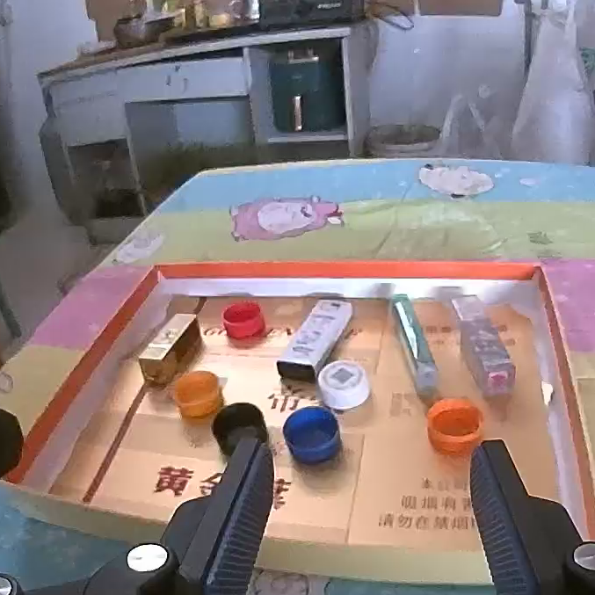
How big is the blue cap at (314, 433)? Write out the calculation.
Actual size ≈ 3.0 cm
Opposite edges: (285, 441), (338, 428)
Size in pixels = √((338 − 285)² + (441 − 428)²) = 55 px
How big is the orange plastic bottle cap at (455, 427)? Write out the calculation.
Actual size ≈ 3.0 cm
Opposite edges: (427, 427), (482, 427)
Size in pixels = 482 − 427 = 55 px
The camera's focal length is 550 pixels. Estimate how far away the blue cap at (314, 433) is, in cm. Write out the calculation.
Depth = focal length × actual size ÷ size in pixels = 550 × 3.0 ÷ 55 = 30.0 cm
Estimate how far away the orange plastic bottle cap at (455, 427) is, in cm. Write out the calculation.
Depth = focal length × actual size ÷ size in pixels = 550 × 3.0 ÷ 55 = 30.0 cm
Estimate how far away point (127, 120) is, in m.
1.743
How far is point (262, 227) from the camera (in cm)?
53.9
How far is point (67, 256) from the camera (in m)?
2.022
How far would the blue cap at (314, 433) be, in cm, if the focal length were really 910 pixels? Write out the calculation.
Depth = focal length × actual size ÷ size in pixels = 910 × 3.0 ÷ 55 = 49.6 cm
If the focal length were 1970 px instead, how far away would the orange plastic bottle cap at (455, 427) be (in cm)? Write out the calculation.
Depth = focal length × actual size ÷ size in pixels = 1970 × 3.0 ÷ 55 = 107.5 cm
